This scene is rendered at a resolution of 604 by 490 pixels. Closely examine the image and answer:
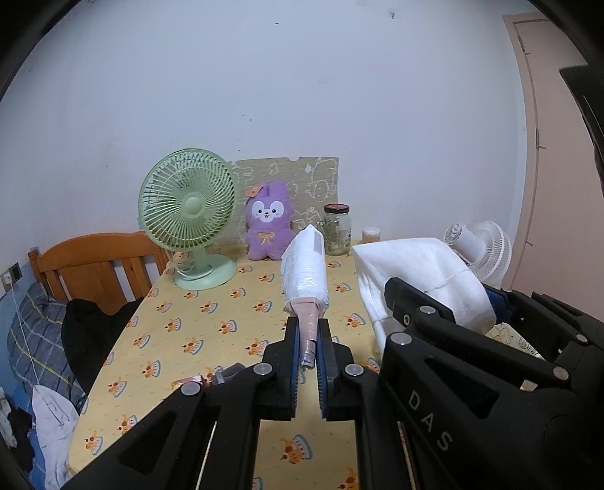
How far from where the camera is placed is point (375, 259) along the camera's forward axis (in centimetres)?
13.5

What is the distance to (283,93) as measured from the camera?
1.830ft

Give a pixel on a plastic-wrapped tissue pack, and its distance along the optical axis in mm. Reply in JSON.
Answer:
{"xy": [305, 264], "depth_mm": 135}

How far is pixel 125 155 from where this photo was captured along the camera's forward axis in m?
0.538

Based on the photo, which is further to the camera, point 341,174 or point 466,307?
point 341,174

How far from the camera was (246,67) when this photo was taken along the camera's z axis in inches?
19.59

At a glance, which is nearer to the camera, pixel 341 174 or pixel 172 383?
pixel 172 383

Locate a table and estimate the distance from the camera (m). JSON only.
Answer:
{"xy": [211, 302], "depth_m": 0.479}

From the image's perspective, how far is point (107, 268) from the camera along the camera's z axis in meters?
0.666

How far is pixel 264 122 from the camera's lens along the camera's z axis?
1.943 feet

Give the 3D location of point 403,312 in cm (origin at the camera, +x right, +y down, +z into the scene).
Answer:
(4.7, 2.3, 10.2)

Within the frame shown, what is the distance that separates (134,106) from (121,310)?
0.790 m

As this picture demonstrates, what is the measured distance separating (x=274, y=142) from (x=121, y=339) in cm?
65.3

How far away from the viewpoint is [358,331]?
395 millimetres

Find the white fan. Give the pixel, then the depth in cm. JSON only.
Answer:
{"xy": [479, 253], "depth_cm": 67.2}

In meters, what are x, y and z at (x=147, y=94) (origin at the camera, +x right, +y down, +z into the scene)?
(-0.507, -0.547, 0.463)

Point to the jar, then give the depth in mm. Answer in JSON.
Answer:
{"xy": [336, 230], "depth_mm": 652}

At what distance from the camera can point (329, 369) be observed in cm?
7.5

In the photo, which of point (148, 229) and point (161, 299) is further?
point (161, 299)

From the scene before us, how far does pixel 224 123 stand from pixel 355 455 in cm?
80.3

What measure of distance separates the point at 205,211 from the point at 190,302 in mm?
207
